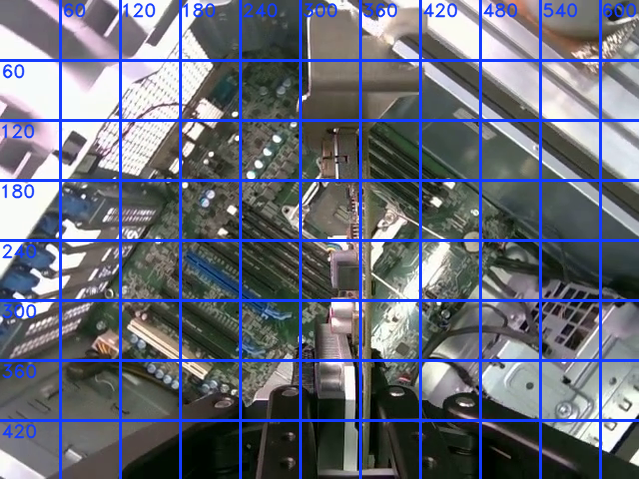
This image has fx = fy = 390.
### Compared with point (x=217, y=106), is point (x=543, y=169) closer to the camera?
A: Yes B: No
A: Yes

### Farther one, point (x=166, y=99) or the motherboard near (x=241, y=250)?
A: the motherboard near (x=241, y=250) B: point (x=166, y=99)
A: the motherboard near (x=241, y=250)

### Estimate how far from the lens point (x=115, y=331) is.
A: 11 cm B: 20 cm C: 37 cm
C: 37 cm

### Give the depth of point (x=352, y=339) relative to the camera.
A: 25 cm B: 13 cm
B: 13 cm

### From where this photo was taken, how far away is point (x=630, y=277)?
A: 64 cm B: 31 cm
B: 31 cm

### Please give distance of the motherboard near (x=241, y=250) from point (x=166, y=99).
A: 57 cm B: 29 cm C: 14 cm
C: 14 cm

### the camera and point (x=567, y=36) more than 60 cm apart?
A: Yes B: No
B: No

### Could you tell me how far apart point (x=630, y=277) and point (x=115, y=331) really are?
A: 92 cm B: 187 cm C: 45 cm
C: 45 cm

